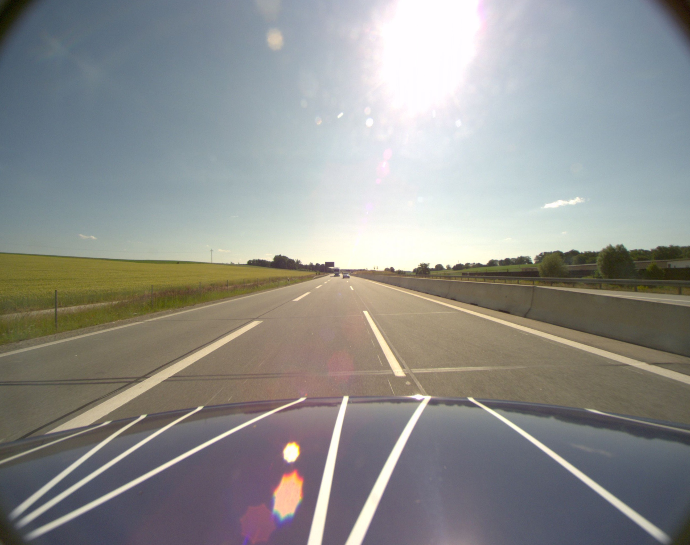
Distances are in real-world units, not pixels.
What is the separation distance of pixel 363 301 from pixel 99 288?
29560 millimetres

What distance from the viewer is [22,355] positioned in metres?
5.48

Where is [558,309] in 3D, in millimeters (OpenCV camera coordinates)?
(5790, 929, 6629)

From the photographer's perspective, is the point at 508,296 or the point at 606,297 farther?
the point at 606,297

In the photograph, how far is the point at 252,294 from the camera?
821 inches

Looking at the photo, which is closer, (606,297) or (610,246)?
(606,297)

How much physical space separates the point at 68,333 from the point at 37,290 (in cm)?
2128

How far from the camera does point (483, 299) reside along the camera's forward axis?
33.3ft

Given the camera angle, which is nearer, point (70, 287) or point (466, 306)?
point (466, 306)

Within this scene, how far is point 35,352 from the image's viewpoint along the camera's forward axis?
5731mm

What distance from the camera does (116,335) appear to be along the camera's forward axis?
7225 millimetres

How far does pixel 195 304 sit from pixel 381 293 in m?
12.4

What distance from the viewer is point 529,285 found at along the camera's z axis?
2297cm

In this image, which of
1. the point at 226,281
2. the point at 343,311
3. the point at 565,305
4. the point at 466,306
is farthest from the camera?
the point at 226,281

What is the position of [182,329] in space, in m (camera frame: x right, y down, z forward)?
(-5.25, 1.75, 7.76)

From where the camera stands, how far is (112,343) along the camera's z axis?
251 inches

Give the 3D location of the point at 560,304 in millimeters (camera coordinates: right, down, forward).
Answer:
(5827, 787, 6597)

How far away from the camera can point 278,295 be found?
19099 millimetres

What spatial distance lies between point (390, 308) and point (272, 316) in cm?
506

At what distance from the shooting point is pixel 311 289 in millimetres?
23949

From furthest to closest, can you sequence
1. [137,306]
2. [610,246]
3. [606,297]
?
1. [610,246]
2. [606,297]
3. [137,306]

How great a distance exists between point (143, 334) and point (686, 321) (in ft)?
40.5

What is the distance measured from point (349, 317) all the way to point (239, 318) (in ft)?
14.2
